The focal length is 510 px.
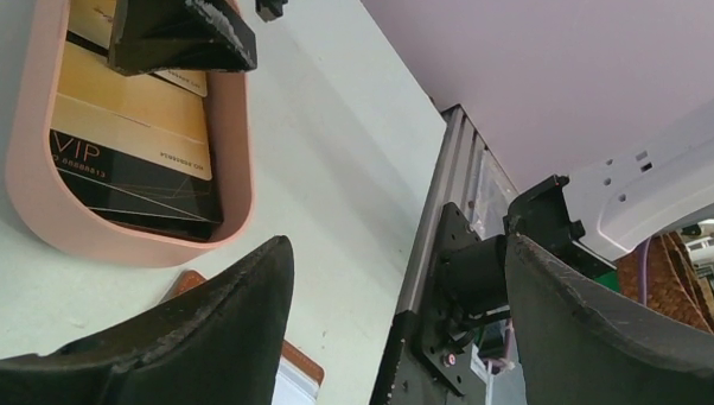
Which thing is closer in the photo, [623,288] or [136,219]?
[136,219]

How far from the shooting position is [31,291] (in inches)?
8.66

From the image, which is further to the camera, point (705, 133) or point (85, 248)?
point (705, 133)

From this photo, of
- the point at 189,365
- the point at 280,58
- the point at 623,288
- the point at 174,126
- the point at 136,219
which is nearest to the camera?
the point at 189,365

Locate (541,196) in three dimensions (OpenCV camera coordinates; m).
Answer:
(0.152, -0.005, 0.408)

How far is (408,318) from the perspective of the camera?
411 millimetres

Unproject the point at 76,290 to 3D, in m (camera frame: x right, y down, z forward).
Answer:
(-0.121, 0.038, 0.233)

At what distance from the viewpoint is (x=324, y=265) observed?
1.194 feet

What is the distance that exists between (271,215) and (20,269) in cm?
14.8

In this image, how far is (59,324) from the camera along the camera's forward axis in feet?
0.733

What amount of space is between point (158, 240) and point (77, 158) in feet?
0.178

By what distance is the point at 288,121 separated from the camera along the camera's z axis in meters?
0.395

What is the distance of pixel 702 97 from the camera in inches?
23.91

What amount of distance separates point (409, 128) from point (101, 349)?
505mm

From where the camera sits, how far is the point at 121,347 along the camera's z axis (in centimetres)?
7.4

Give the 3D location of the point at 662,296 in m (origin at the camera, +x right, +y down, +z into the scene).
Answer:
(0.420, 0.129, 0.667)

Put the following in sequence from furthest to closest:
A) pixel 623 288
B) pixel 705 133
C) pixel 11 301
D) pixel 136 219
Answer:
1. pixel 623 288
2. pixel 705 133
3. pixel 136 219
4. pixel 11 301

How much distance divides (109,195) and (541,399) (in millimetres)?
205

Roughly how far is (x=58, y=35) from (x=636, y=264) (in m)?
0.728

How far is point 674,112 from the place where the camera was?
0.629m

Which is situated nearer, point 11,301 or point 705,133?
point 11,301

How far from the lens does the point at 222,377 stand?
0.095 m

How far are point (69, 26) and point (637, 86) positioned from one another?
2.050ft
